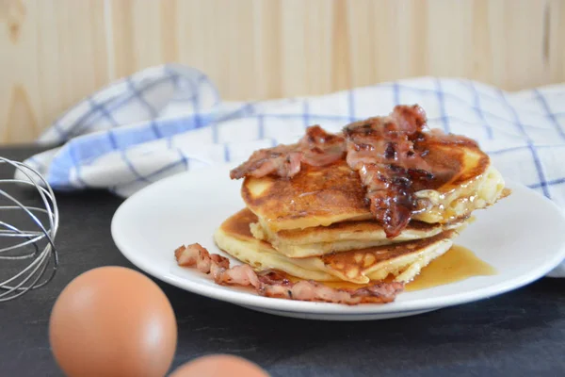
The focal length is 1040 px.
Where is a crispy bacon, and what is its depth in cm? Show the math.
Pixel: (367, 157)
Edges: (232, 171), (476, 146)
Apparent size = √((476 - 232)² + (171 - 146)²) = 245 px
True size ≈ 12.0 cm
Depth = focal length × true size / apparent size = 1040 × 12.0 / 245 = 50.9 cm
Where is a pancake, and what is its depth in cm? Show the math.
Pixel: (348, 192)
Edges: (247, 204), (503, 179)
Apparent size = √((503 - 247)² + (204 - 179)²) = 257 px
True size ≈ 11.9 cm
Depth = focal length × true size / apparent size = 1040 × 11.9 / 257 = 48.2 cm
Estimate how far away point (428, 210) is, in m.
0.464
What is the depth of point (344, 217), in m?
0.458
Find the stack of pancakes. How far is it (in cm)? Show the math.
Pixel: (347, 226)
Edges: (217, 243), (503, 195)
Apparent size = √((503 - 217)² + (243 - 195)²) = 290 px
True size ≈ 13.2 cm
Depth = focal length × true size / apparent size = 1040 × 13.2 / 290 = 47.3 cm
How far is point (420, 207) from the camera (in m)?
0.461
